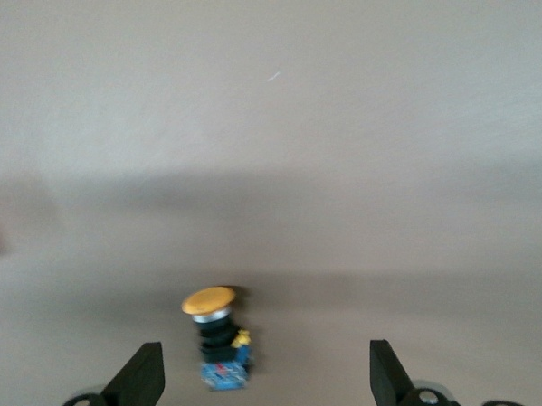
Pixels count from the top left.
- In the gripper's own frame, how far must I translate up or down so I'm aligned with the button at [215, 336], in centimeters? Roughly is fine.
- 5 cm down
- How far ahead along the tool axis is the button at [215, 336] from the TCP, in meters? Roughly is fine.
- 0.12 m
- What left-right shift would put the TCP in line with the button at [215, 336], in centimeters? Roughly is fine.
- 5 cm to the left
